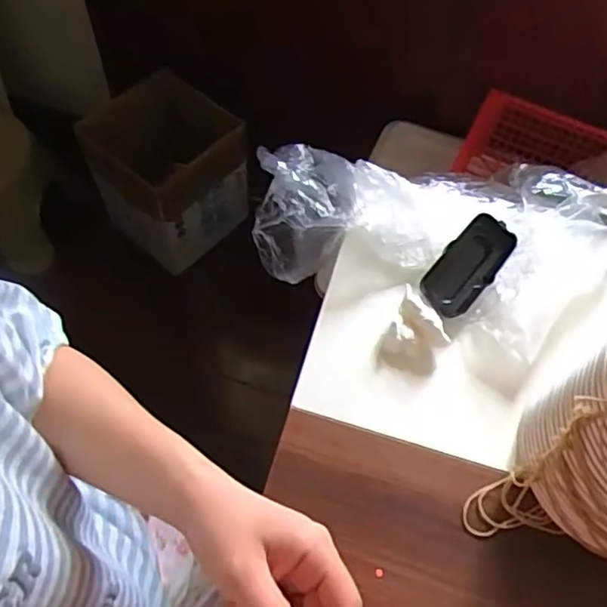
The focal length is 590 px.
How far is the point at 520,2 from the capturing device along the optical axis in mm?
990

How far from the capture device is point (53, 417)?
0.39 meters

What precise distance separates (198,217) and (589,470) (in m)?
0.99

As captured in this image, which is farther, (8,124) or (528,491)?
(8,124)

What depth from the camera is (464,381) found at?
55.8 centimetres

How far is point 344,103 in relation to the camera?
4.602 feet

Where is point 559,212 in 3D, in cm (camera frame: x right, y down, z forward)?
(25.4, -9.0, 58.9)

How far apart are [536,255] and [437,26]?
2.290 ft

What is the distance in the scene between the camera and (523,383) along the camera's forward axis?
54.4cm

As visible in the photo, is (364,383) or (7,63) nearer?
(364,383)

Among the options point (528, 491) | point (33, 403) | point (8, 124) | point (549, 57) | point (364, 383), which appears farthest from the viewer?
point (8, 124)

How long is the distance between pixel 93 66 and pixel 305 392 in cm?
91.6

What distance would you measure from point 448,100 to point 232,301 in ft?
2.12

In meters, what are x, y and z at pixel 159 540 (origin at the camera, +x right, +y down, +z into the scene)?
(-0.146, 0.241, 0.605)

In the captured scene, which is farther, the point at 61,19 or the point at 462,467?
the point at 61,19

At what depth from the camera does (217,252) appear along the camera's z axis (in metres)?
1.38

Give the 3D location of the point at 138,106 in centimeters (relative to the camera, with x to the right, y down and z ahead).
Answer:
(-32.3, -38.6, 116.3)

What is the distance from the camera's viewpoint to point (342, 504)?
0.49 metres

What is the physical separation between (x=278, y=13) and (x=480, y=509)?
101.2 centimetres

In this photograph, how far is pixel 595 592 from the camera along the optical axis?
46.7 centimetres

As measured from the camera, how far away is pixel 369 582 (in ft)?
1.52

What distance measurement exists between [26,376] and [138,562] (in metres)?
0.25

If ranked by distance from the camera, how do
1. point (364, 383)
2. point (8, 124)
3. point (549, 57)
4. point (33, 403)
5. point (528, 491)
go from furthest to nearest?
point (8, 124)
point (549, 57)
point (364, 383)
point (528, 491)
point (33, 403)
